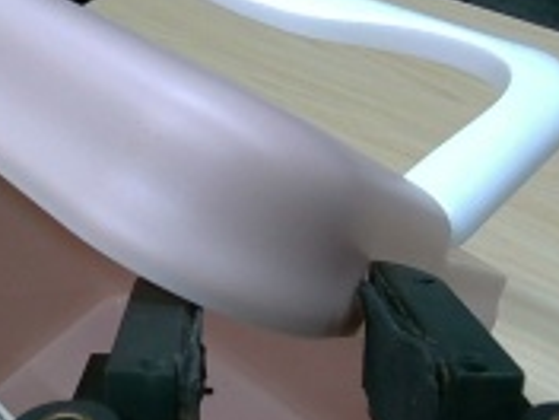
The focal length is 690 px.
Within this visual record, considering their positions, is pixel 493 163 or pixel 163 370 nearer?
pixel 163 370

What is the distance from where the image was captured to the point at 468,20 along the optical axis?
575 millimetres

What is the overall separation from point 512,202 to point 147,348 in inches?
15.42

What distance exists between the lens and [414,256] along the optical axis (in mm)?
107

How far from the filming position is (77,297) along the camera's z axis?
1.227ft

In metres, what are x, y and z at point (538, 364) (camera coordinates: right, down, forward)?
(0.130, 0.078, 0.354)

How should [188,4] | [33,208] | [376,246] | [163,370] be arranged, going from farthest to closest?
[188,4] > [33,208] > [376,246] > [163,370]

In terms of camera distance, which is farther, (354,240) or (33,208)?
(33,208)

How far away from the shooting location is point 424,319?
0.272 feet

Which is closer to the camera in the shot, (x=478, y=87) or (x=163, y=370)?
(x=163, y=370)

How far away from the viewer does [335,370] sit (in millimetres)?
322

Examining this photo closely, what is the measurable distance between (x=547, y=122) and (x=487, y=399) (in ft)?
0.352

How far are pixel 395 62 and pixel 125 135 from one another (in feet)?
1.584

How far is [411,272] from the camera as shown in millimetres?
97

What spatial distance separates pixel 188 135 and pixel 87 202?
0.049 ft

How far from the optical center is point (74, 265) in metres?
0.361

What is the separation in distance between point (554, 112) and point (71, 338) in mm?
292

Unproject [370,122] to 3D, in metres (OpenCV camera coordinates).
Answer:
(0.062, -0.060, 0.494)

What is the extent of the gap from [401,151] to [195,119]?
0.402 meters

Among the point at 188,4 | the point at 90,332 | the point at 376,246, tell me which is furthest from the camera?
the point at 188,4

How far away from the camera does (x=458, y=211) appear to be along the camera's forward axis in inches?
5.25

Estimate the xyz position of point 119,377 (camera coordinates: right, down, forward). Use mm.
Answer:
(-17, 18, 72)

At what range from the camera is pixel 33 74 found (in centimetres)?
8.8
